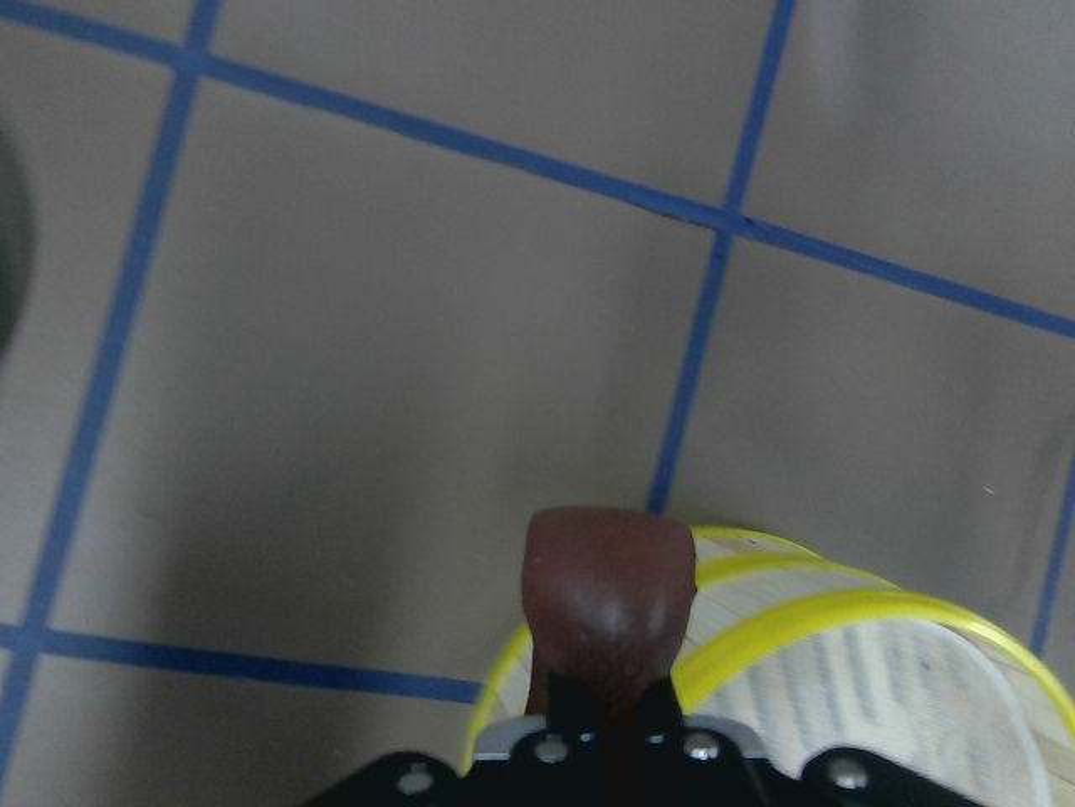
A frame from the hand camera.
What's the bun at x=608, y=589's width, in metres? 0.033 m
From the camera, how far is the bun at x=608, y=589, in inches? 5.8 in
